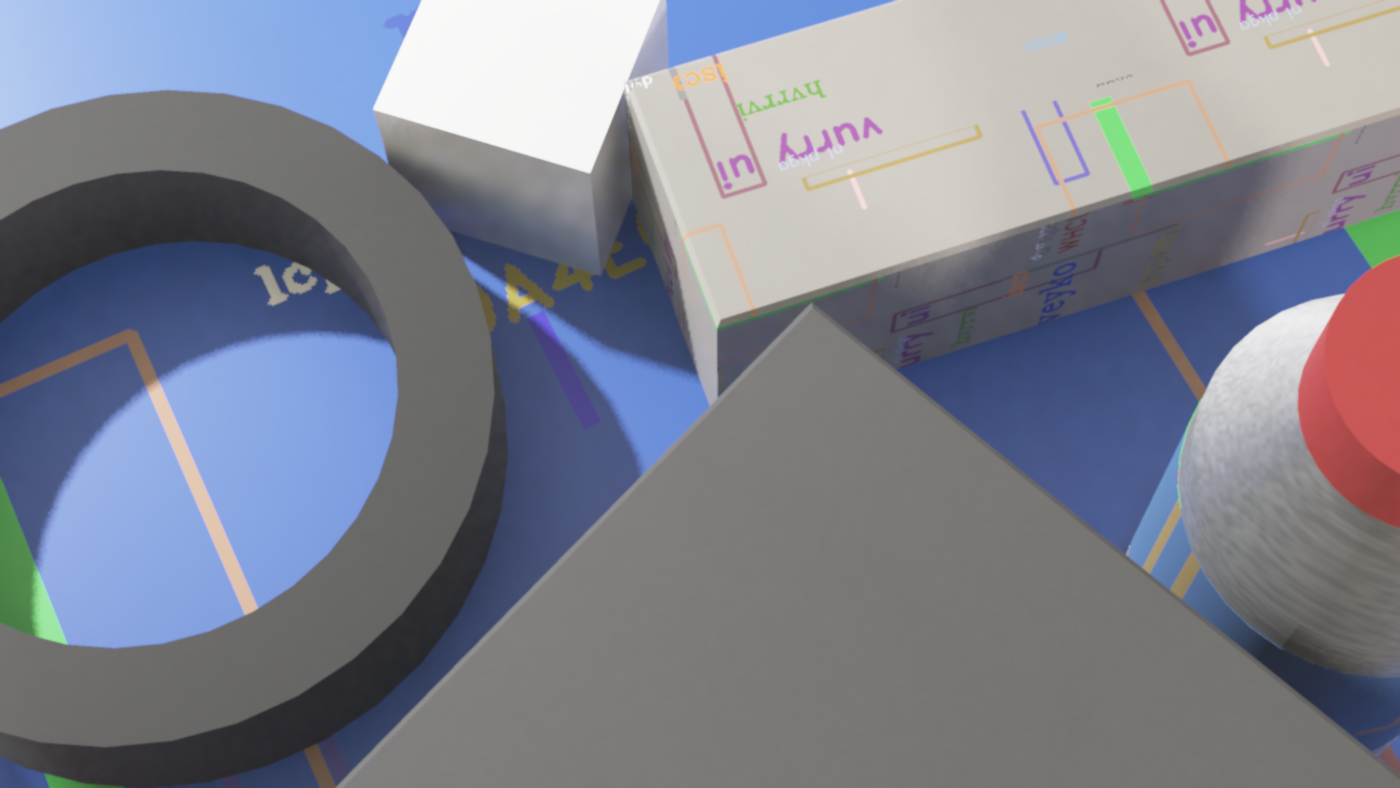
Of the cube near (x=522, y=118) and the spot at (x=880, y=506), the one farther from the camera is the cube near (x=522, y=118).
Along the camera's viewing axis, the spot at (x=1102, y=412) is 0.36 m out.
Depth comparison of the spot at (x=311, y=206) and the spot at (x=1301, y=328): the farther is the spot at (x=311, y=206).
Relative to the camera, the spot at (x=176, y=475) sits at a depth of 0.36 m.
Looking through the camera, the spot at (x=1302, y=293) is about 0.37 m away.
